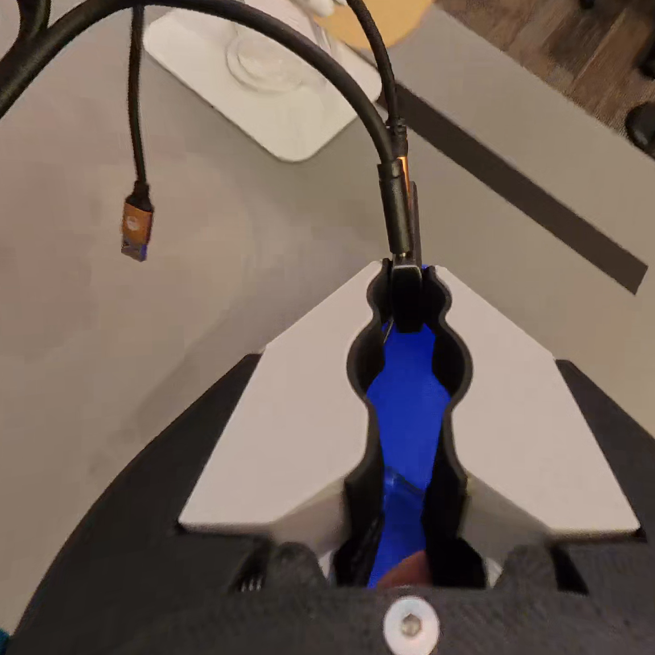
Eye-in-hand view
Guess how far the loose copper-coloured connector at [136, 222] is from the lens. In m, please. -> 0.332m
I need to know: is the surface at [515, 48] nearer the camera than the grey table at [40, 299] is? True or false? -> false
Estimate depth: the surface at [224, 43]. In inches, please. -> 20.9in
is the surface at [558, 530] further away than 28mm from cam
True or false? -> true
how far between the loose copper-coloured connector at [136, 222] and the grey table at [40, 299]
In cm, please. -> 17.6cm
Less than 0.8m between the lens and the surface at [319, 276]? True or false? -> true
